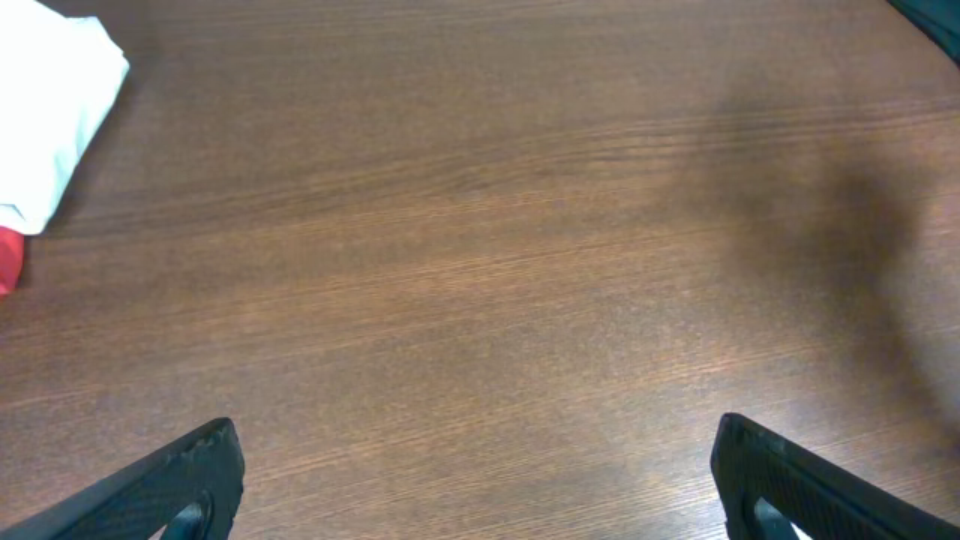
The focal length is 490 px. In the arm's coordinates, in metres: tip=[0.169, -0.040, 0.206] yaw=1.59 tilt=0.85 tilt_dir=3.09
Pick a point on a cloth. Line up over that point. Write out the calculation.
Cloth: at (65, 66)
Spot straight below the gripper: (447, 463)
Offset right in the picture: about -0.270 m
Offset up in the picture: about 0.248 m
Picture right, in the arm's axes = (cos(yaw), sin(yaw)) = (cos(1.59), sin(1.59)) = (-0.019, 1.000)
Picture up, in the arm's axes = (-sin(yaw), cos(yaw)) = (-1.000, -0.019)
Move = offset right * picture right + offset up * picture up = -0.270 * (-0.019, 1.000) + 0.248 * (-1.000, -0.019) = (-0.243, -0.275) m
New position = tip + move = (0.169, -0.040) + (-0.243, -0.275) = (-0.074, -0.315) m
Distance to move = sqrt((-0.243)^2 + (-0.275)^2) = 0.367 m
Lined up before moving (within 0.02 m)? 0.367 >= 0.02, so no
